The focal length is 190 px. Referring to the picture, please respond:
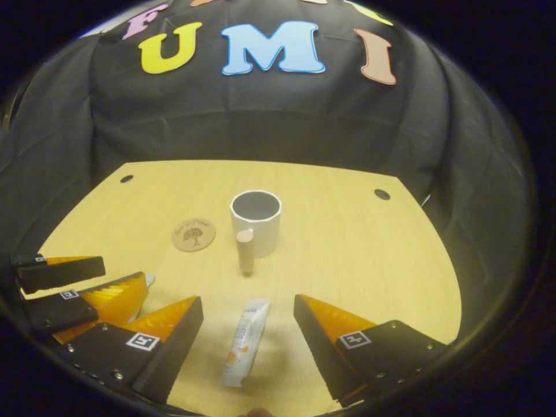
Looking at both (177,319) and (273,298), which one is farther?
(273,298)

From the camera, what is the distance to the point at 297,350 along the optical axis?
0.618ft

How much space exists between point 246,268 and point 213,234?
0.12 m

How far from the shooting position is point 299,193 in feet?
1.62

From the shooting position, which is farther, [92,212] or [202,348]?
[92,212]

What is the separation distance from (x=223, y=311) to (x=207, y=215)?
0.805ft

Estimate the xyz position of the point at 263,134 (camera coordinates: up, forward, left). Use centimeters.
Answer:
(31.3, 64.3, 4.4)

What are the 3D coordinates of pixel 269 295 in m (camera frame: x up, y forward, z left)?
(-0.152, 0.263, 0.009)

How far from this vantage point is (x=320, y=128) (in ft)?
2.00

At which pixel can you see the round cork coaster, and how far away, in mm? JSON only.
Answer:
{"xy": [193, 234], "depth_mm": 342}

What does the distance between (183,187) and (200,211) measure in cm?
14.4

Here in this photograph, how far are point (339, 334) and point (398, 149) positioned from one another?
2.575 feet

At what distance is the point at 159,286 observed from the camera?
24.2 cm

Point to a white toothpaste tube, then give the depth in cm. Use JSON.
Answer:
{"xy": [245, 341], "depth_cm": 17.0}

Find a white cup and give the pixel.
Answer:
(256, 220)

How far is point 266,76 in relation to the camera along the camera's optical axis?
0.50 m

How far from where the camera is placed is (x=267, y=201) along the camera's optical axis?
32.4 centimetres

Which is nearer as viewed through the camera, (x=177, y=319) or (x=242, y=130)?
(x=177, y=319)

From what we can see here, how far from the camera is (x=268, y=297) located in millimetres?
258

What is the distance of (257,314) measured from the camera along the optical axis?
0.684 feet
